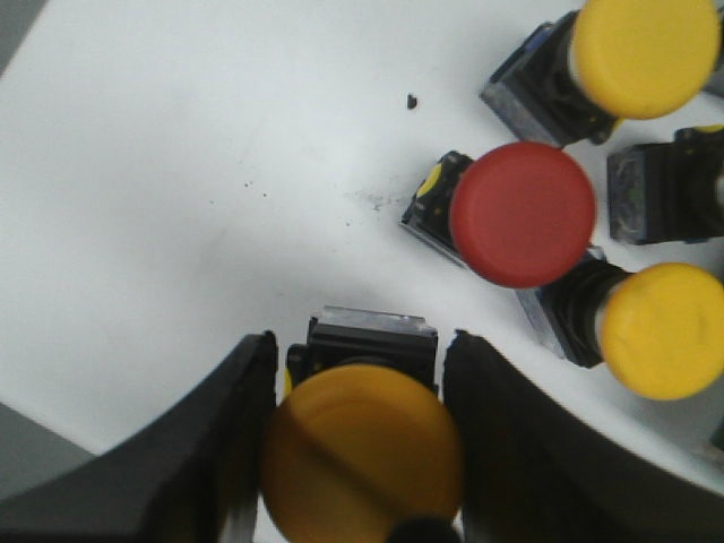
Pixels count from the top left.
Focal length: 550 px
The estimated width of the red button at pixel (x=520, y=213) is 4 cm.
The segment joining the red button at pixel (x=520, y=213) and the yellow button at pixel (x=363, y=459) has a length of 8 cm.
Looking at the yellow button at pixel (x=363, y=459) and the red button at pixel (x=520, y=213), what sits nearer the lens is the yellow button.
